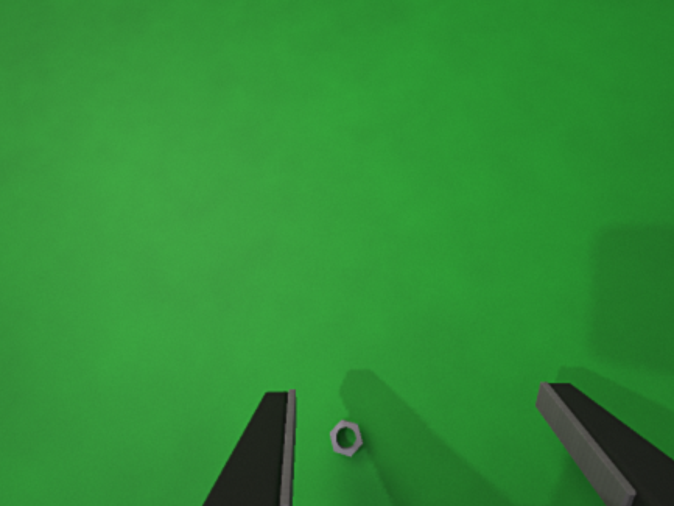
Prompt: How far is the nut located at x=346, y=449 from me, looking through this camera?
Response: 13.1 centimetres.

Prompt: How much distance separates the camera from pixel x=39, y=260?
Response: 16.4 centimetres.

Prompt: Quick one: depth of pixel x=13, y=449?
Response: 14.1 centimetres.

